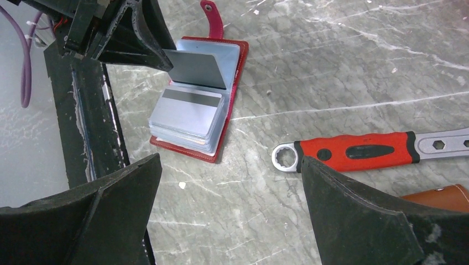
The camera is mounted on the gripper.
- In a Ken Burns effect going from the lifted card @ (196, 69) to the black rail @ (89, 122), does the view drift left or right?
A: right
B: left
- B
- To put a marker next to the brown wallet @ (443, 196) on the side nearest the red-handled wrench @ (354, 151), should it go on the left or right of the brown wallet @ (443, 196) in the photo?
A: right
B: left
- B
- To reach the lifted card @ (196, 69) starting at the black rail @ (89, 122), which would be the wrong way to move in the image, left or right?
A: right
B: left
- B
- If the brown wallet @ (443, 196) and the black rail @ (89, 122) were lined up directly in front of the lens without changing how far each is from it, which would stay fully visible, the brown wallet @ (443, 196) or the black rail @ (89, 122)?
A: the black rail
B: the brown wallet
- B
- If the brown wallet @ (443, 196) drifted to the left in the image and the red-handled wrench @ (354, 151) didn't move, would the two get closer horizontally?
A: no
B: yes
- B
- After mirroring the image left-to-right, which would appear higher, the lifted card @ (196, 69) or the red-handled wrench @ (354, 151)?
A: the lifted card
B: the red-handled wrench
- A
